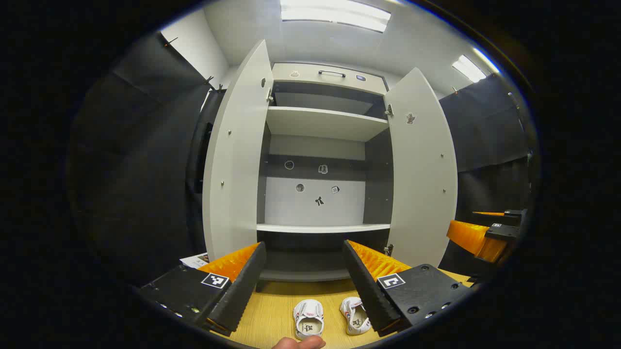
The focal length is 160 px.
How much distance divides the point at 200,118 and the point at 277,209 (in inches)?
33.83

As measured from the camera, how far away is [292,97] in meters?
0.623

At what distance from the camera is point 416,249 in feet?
1.017

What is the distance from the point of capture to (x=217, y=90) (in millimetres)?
875

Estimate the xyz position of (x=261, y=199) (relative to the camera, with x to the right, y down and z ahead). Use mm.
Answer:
(-172, 97, 531)

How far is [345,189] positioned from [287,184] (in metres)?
0.257

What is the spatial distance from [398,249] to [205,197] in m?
0.534

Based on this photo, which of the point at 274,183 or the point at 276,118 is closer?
the point at 276,118

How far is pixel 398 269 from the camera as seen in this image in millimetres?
78

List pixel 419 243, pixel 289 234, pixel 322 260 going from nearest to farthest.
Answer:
pixel 419 243
pixel 322 260
pixel 289 234

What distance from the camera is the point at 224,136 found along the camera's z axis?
21.5 centimetres

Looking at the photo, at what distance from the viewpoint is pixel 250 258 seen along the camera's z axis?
110 millimetres

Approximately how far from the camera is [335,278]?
0.398 m

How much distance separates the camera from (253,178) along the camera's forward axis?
407 mm

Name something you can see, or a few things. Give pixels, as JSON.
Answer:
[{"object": "shoe cabinet", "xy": [322, 228]}]

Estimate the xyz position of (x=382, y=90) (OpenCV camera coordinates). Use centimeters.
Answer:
(32.7, -43.8, 53.9)

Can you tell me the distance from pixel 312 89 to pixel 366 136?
337 millimetres

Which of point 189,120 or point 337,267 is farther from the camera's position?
point 189,120
